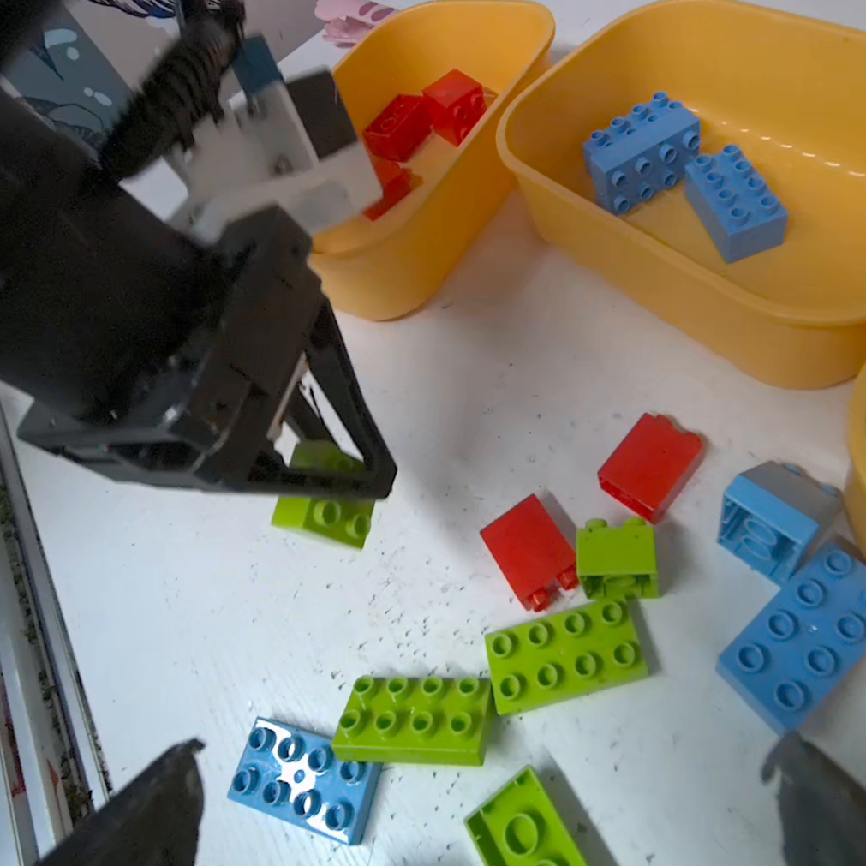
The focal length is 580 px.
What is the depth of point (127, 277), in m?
0.144
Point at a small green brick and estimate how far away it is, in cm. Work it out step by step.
Position in the image: (411, 719)
Opposite edges: (340, 718), (488, 722)
Size in pixels = √((488 - 340)² + (722 - 718)²) = 148 px
Real size ≈ 6.3 cm
Distance from the camera = focal length · real size / size in pixels = 580 · 6.3 / 148 = 24.7 cm
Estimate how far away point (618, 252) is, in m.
0.290
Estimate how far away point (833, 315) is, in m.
0.220
